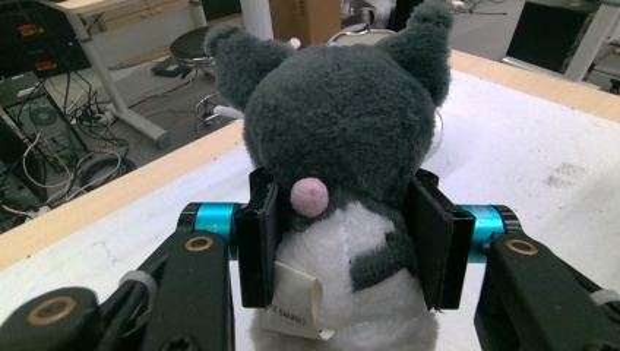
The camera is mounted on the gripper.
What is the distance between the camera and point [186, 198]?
33.8 cm.
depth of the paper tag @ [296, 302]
Depth: 7.9 cm.
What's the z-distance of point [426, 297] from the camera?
Roughly 8.4 cm from the viewpoint.
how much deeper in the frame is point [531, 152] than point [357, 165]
The gap is 27.4 cm.
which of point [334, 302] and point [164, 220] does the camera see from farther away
The farther one is point [164, 220].
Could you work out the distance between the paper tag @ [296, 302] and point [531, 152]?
It comes to 38.3 cm.
